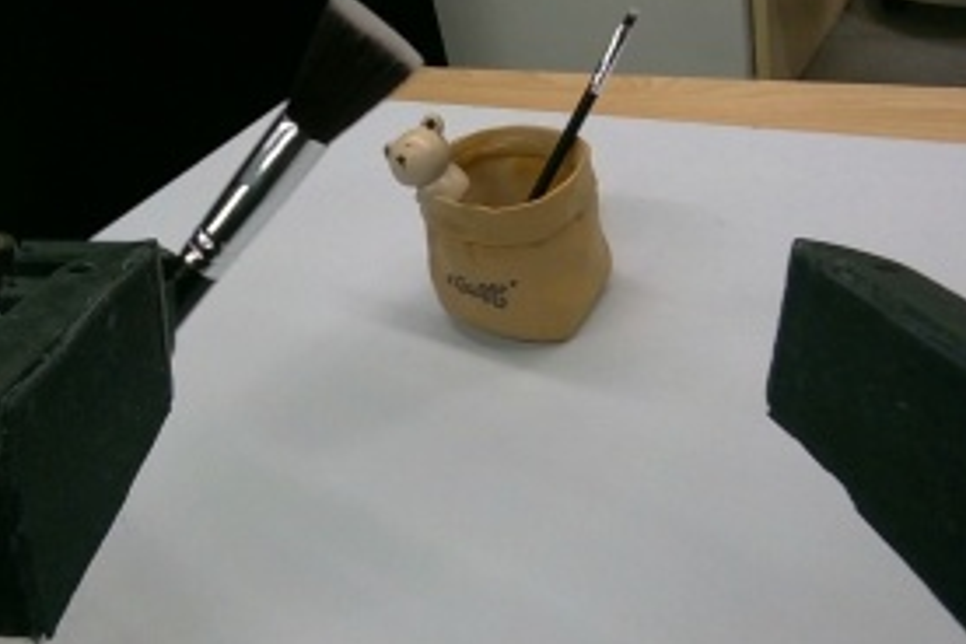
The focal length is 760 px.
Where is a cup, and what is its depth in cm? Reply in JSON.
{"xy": [519, 253], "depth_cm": 31.7}
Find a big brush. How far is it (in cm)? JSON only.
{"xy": [299, 134], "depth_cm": 18.2}
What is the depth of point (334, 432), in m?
0.339
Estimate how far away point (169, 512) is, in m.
0.327
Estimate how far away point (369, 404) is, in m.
0.348
